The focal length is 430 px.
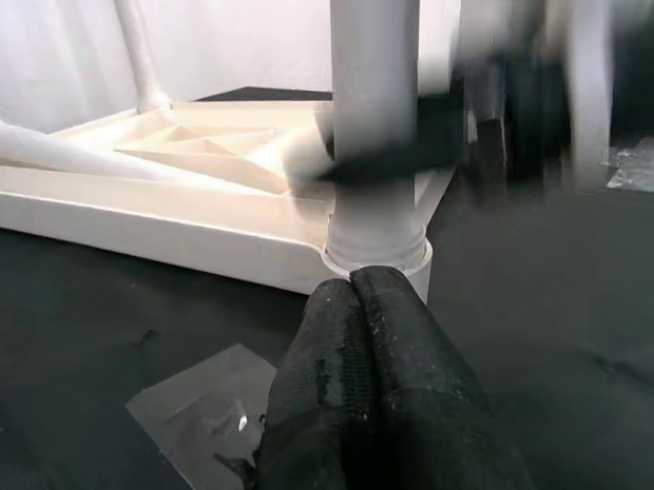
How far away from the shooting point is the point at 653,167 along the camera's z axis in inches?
15.09

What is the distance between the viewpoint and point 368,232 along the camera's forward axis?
0.623 ft

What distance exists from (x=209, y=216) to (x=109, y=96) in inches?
24.50

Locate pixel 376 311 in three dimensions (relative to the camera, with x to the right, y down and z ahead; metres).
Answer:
(0.009, 0.012, 0.075)

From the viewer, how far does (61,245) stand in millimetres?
325

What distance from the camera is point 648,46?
0.13 metres

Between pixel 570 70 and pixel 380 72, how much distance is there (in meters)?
0.06

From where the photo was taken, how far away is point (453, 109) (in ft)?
0.50

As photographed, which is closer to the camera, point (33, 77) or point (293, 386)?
point (293, 386)

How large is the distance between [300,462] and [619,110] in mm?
145

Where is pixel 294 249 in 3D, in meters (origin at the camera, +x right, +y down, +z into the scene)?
(-0.017, 0.002, 0.223)

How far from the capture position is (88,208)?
0.29 metres

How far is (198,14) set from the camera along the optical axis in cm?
80.4

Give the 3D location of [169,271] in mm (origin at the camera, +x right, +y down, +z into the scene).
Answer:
(-104, 17, 277)

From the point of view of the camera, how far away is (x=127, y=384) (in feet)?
0.63

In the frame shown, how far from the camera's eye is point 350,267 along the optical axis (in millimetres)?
201

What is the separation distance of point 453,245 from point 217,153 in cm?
24.7

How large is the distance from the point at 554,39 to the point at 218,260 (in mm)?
198

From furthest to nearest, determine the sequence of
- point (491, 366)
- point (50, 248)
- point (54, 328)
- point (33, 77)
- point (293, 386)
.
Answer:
point (33, 77) > point (50, 248) > point (54, 328) > point (491, 366) > point (293, 386)

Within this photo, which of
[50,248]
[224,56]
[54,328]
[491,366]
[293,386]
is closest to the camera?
[293,386]

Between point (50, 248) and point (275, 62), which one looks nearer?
point (50, 248)

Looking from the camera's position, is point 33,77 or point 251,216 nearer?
point 251,216

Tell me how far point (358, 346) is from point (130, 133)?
51.2 centimetres
